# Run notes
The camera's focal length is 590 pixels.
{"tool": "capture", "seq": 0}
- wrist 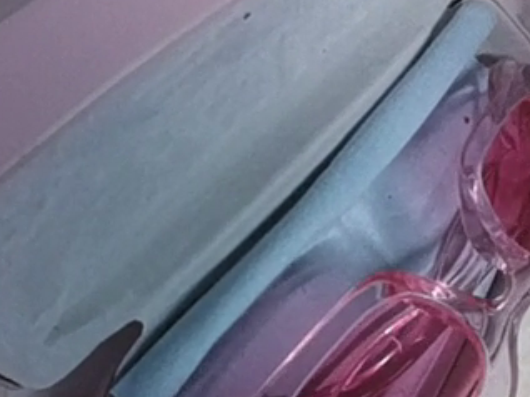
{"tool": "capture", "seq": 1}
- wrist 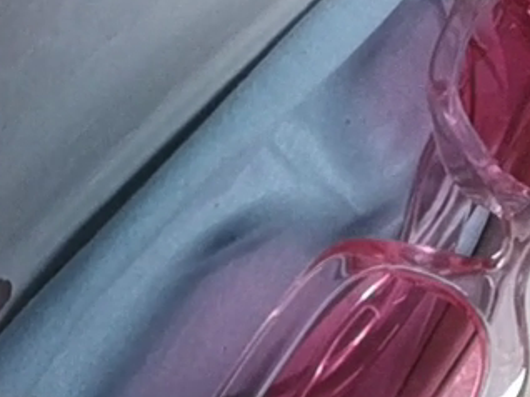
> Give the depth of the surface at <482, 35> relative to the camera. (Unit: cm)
12.0 cm
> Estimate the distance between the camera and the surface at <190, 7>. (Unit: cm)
9.4 cm
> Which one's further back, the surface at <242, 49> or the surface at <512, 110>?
the surface at <512, 110>
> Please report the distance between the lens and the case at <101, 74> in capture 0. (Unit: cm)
4.9 cm
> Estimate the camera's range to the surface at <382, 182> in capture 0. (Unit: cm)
14.3 cm
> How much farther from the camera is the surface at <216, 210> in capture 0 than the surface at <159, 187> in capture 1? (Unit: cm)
2.7 cm
